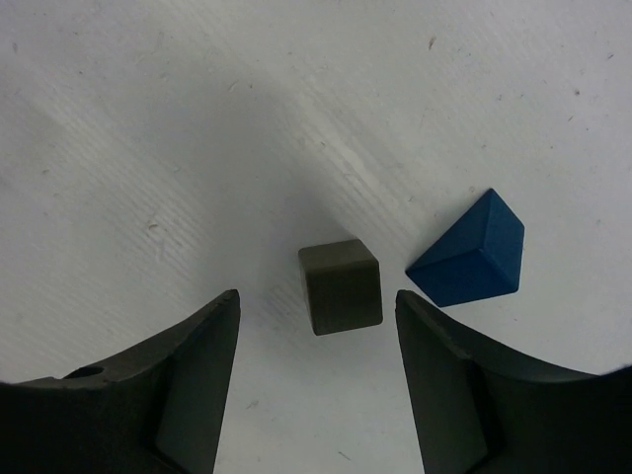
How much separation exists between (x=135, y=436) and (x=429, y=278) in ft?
0.463

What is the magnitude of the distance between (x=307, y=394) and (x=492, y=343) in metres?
0.129

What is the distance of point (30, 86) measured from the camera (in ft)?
0.456

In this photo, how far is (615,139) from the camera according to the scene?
180 millimetres

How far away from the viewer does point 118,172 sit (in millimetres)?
152

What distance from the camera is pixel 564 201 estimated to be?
187mm

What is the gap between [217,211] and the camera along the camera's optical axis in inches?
6.40

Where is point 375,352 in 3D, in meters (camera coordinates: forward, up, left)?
(0.196, -0.055, -0.026)

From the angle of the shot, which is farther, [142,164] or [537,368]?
[142,164]

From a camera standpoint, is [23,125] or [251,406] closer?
[23,125]

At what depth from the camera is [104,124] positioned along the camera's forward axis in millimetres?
146

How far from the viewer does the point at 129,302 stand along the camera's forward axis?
0.552ft

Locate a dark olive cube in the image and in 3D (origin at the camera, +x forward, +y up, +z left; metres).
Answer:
(341, 286), at (0.150, -0.017, -0.007)

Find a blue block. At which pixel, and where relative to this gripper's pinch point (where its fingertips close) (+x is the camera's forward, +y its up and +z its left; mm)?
(472,252), offset (8, 14, -62)

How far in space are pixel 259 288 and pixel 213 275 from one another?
2.1 cm

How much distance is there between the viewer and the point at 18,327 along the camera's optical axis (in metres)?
0.164

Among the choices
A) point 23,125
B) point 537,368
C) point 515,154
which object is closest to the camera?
point 537,368

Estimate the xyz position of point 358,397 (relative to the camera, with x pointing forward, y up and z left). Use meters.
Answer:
(0.202, -0.081, -0.018)

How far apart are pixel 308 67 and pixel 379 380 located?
0.153 meters
